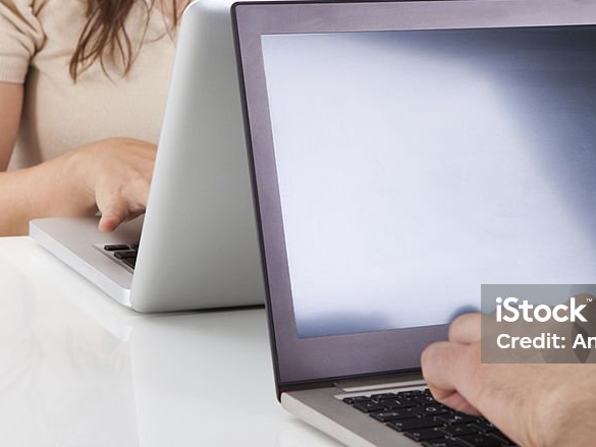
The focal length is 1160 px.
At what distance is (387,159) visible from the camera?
27.3 inches

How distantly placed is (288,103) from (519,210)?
0.52ft

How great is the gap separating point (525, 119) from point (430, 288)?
0.13 meters

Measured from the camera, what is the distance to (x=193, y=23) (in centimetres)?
71

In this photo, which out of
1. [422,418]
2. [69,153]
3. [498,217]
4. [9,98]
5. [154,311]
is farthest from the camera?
[9,98]

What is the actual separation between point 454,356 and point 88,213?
0.61 meters

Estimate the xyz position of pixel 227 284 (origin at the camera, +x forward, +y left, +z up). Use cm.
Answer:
(84, 5, -4)

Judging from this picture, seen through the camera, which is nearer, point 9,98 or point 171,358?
point 171,358

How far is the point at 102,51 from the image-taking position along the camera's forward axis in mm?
1382

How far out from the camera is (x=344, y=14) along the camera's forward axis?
0.70 m

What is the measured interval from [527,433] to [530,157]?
255 mm

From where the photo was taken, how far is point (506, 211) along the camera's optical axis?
71cm

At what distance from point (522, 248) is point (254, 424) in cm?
20

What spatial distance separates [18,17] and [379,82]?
795 millimetres

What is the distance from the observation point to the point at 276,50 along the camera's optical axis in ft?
2.26

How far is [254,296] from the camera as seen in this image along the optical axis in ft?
2.79

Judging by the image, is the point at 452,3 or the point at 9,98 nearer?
the point at 452,3

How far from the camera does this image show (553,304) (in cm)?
68

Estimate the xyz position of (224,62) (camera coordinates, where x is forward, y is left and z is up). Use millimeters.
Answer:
(733, 46, 102)

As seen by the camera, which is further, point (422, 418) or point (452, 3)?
point (452, 3)

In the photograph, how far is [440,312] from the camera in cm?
69

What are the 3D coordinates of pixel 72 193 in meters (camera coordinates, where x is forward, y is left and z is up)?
(1.12, 0.21, 0.03)

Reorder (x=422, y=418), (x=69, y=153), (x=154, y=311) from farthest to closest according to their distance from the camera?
(x=69, y=153) > (x=154, y=311) > (x=422, y=418)
